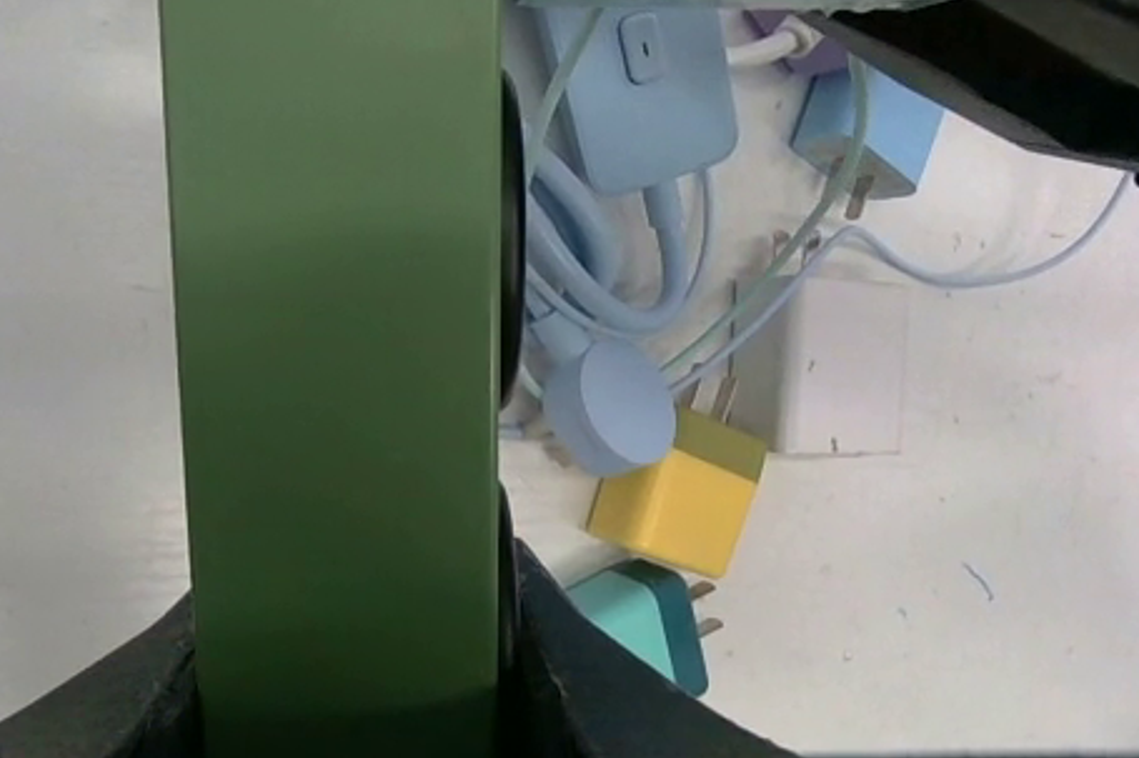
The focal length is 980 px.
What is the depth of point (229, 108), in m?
0.080
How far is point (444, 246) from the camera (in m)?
0.083
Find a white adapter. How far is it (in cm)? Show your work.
Position in the image: (822, 371)
Endpoints: (814, 453), (825, 276)
Apparent size = √((825 − 814)² + (453 − 276)²) = 177 px
True size ≈ 5.5 cm
Depth = focal length × true size ÷ apparent size = 980 × 5.5 ÷ 177 = 30.5 cm
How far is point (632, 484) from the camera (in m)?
0.284
